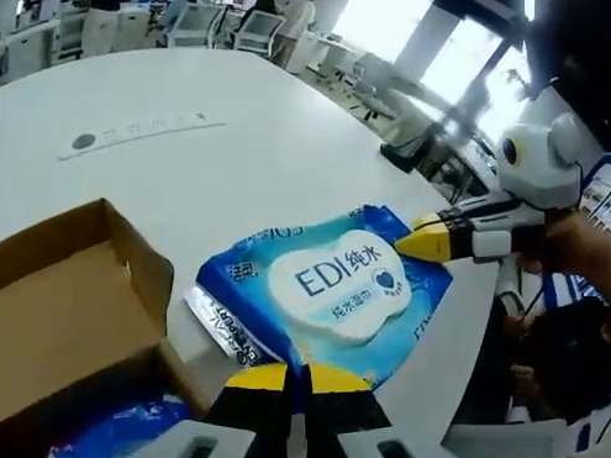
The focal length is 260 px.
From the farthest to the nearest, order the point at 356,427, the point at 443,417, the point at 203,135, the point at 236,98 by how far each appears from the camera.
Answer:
the point at 236,98 → the point at 203,135 → the point at 443,417 → the point at 356,427

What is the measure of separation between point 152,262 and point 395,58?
4.577 metres

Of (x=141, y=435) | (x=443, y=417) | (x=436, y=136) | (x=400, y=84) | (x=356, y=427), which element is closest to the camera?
(x=356, y=427)

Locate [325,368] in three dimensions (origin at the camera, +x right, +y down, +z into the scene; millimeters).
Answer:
(9, 58, 97)

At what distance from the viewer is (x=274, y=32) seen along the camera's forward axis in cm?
224.9

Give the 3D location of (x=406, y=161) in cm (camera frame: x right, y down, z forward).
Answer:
(25.3, -17.1, 60.2)

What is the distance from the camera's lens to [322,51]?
11.305 ft

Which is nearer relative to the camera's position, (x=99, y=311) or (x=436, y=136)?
(x=99, y=311)

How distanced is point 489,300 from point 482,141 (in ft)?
4.360

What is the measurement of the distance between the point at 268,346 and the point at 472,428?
29.9 cm

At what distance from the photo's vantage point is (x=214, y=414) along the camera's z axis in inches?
2.48

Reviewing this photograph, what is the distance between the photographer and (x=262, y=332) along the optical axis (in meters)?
0.112

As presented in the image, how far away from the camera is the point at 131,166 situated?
27.7 centimetres

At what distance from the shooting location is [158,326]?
0.356ft

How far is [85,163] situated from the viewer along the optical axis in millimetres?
245

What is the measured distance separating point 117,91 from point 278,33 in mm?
2981

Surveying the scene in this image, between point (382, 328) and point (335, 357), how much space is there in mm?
40

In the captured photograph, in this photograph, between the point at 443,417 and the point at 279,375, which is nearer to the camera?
the point at 279,375

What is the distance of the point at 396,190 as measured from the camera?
1.676 feet

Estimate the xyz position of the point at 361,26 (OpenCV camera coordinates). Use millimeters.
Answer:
(967, -3491, 3393)

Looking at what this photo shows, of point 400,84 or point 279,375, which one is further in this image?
point 400,84

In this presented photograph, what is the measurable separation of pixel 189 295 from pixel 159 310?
4.20 inches

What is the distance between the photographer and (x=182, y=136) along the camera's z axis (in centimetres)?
35.2
